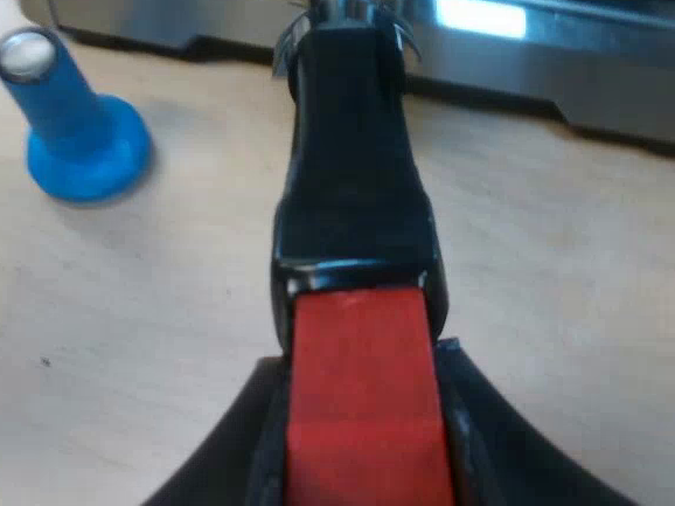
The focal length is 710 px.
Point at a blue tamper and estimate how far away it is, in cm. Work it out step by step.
Location: (88, 140)
Endpoints: (48, 30), (103, 198)
Apparent size = sqrt((103 - 48)^2 + (198 - 30)^2) = 177 px
Actual size: about 7.0 cm
Depth = focal length * actual size / apparent size = 710 * 7.0 / 177 = 28.1 cm
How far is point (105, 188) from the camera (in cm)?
29.6
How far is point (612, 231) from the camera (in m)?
0.305
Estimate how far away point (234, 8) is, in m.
0.289
